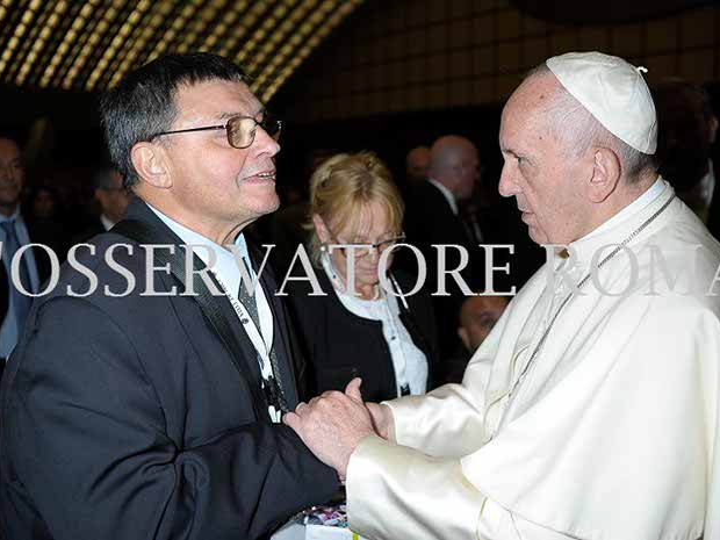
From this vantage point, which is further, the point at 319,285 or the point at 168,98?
the point at 319,285

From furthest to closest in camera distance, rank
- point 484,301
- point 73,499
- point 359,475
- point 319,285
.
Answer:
point 484,301, point 319,285, point 359,475, point 73,499

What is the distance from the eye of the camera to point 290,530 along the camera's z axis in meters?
2.03

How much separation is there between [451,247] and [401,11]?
19.0 meters

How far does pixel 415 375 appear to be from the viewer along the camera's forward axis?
339 cm

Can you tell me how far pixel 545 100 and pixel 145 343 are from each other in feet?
4.06

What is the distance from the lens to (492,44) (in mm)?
20281

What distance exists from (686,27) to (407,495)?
57.3ft

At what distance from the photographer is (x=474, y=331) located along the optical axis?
4.14 m

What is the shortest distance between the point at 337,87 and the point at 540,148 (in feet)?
81.3

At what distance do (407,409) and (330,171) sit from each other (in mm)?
1334

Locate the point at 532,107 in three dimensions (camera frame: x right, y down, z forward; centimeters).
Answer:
(48, -45, 210)

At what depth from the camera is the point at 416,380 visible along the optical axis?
11.1ft

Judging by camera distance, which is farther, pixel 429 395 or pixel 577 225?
pixel 429 395

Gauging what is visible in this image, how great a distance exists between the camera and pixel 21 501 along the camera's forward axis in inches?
74.6

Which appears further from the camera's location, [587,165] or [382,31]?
[382,31]

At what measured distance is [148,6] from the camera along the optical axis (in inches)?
1026

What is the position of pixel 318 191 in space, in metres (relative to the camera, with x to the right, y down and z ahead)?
(-0.19, -0.36, 3.48)

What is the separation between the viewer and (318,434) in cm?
202

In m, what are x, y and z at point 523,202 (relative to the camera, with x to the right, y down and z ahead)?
(0.48, -0.20, 2.21)

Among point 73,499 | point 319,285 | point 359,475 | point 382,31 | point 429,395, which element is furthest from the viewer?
point 382,31

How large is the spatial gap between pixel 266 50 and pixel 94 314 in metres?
29.3

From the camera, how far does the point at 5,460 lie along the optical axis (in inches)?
75.3
